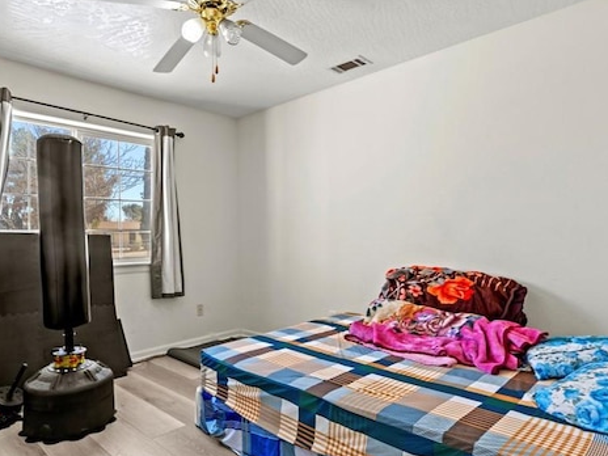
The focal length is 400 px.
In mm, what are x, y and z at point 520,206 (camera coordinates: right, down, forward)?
(1349, -129, 2725)

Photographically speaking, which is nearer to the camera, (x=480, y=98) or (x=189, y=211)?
(x=480, y=98)

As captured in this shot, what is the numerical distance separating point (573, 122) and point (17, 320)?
146 inches

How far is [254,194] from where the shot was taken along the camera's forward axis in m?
4.24

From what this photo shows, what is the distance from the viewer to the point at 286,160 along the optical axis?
13.0ft

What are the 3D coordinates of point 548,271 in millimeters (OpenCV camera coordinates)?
(1463, 274, 2618)

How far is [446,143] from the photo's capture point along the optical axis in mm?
3022

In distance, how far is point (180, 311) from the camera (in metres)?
3.78

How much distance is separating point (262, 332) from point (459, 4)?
3.18 m

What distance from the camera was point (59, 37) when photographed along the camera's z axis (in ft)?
8.08

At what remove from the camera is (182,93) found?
3.59 m

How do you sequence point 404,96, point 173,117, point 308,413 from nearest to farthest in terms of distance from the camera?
point 308,413, point 404,96, point 173,117

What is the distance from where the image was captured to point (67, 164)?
86.6 inches

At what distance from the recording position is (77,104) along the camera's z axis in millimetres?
3116

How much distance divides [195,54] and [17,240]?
180cm

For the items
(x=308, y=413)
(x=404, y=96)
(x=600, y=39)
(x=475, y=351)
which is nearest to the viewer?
(x=308, y=413)

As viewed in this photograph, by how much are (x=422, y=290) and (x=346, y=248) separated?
2.98 feet

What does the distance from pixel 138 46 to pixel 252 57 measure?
785 millimetres

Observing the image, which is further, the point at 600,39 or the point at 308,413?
the point at 600,39

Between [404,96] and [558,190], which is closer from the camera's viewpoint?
[558,190]

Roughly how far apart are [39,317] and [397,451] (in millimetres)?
2506

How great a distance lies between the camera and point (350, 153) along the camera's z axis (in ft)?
11.5

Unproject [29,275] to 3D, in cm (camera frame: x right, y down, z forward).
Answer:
(-194, 34, 261)
